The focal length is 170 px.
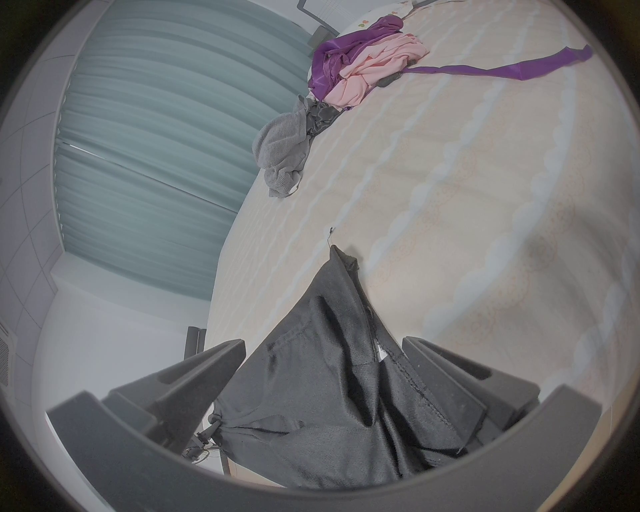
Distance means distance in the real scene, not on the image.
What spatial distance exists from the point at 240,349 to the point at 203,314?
9.128 ft

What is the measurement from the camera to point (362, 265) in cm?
15.7

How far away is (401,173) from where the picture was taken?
0.149 m

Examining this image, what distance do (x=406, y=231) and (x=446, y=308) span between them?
6.6 centimetres

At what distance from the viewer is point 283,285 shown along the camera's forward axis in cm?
26.8

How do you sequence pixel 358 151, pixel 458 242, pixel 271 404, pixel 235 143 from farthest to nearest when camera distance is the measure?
1. pixel 235 143
2. pixel 358 151
3. pixel 271 404
4. pixel 458 242

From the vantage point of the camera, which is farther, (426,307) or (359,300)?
(359,300)

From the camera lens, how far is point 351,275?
0.487 feet

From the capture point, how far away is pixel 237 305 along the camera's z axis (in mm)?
452

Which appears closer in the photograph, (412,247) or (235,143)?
(412,247)

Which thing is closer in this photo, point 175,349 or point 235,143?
point 235,143

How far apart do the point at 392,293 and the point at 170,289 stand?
2.890 m

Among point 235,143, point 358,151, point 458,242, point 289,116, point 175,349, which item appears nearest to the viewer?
point 458,242

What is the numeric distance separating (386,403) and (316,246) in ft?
0.607

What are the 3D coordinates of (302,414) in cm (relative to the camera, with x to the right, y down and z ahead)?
(-1.6, 14.7, 12.6)

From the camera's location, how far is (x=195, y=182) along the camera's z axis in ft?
4.216

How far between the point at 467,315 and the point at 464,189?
3.41 inches

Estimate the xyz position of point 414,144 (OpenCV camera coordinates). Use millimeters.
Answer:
(96, -115, 144)

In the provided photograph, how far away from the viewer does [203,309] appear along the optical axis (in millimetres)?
2210

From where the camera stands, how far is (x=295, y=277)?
24.4 centimetres

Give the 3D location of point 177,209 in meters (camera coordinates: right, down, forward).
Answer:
(-1.402, -0.461, 1.377)

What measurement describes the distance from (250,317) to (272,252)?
0.492 ft

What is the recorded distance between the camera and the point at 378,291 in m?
0.135
